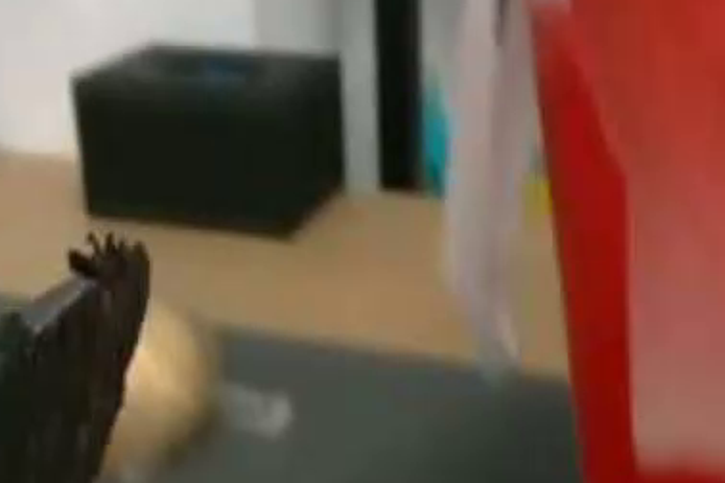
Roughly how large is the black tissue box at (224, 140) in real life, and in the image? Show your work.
Actual size ~ 22.8 cm
Edge pixels: (78, 132), (342, 147)
Apparent size = sqrt((342 - 78)**2 + (147 - 132)**2) = 264 px
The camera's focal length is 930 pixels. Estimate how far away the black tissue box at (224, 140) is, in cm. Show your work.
Distance = focal length * actual size / apparent size = 930 * 22.8 / 264 = 80.3 cm
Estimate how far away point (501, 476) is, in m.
0.53
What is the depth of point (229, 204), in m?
0.78
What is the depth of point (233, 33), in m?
0.89
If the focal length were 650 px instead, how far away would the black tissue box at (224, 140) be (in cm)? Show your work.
Distance = focal length * actual size / apparent size = 650 * 22.8 / 264 = 56.1 cm
